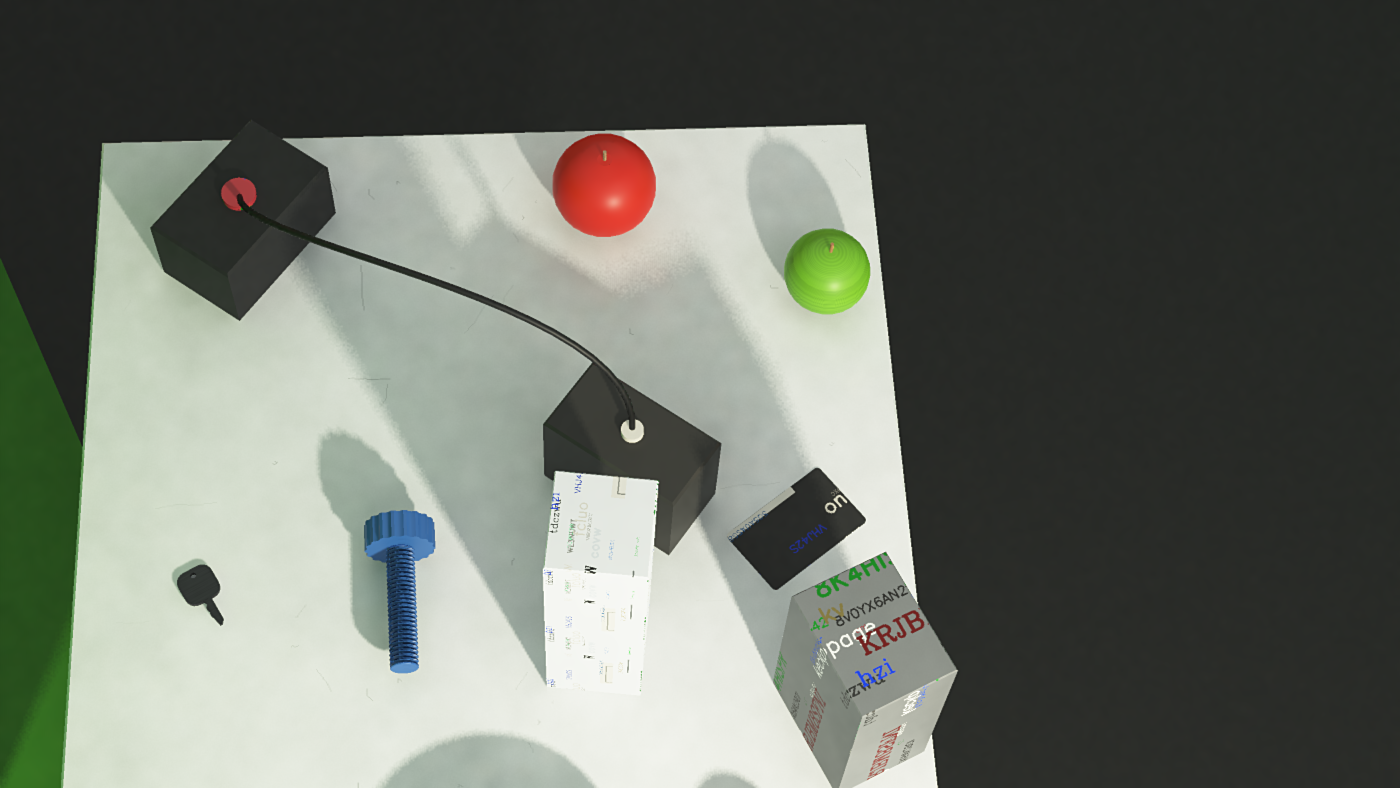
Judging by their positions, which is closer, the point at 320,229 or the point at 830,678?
the point at 830,678

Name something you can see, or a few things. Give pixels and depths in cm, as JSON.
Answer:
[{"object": "card", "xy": [796, 528], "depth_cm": 164.8}, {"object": "key", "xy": [201, 589], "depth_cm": 160.4}]

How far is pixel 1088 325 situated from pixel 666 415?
1.055 m

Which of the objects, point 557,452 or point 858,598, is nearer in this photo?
point 858,598

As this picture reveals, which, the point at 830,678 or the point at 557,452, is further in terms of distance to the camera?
the point at 557,452

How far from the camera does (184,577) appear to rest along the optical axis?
5.273ft

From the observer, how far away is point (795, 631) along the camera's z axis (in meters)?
1.483

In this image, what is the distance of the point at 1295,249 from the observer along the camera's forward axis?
259.8cm

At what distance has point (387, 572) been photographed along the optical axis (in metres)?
1.594

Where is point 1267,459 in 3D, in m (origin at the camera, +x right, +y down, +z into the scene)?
(0.599, 0.069, 2.479)

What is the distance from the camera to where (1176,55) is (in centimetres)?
271.0

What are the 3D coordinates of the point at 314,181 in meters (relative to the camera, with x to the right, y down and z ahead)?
(-0.276, -0.152, 1.683)

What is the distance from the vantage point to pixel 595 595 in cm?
143.4

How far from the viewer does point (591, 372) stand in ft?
5.252

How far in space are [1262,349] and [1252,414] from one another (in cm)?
8.1

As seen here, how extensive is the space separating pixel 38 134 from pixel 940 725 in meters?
1.175

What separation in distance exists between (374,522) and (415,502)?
0.058 m

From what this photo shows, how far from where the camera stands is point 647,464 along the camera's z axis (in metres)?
1.572
